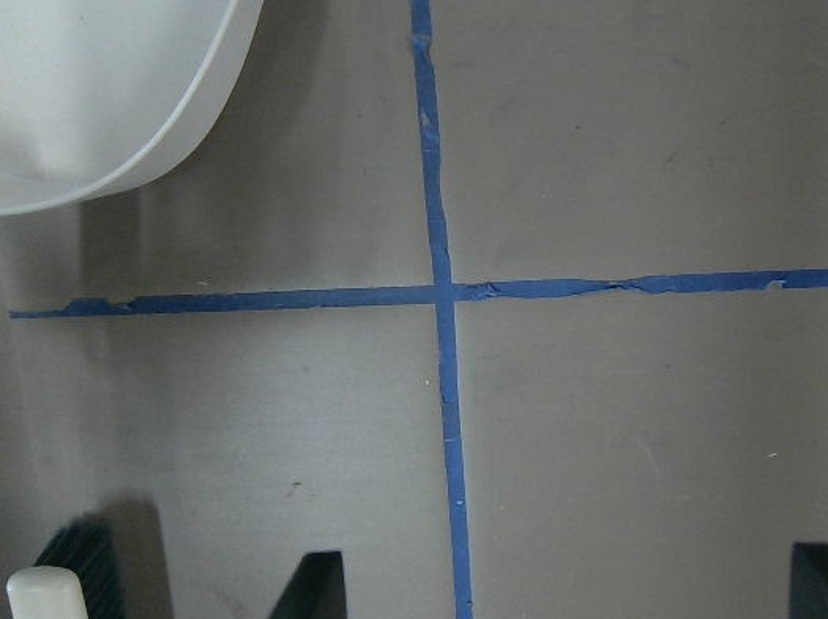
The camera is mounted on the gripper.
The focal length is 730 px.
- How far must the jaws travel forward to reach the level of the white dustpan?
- The white dustpan lies ahead of the gripper tips, along the gripper axis, by 24.2 centimetres.
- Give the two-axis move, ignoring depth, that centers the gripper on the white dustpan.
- In the wrist camera view, aligning the jaws with the white dustpan takes a move of 21.1 centimetres to the left and 18.0 centimetres up.
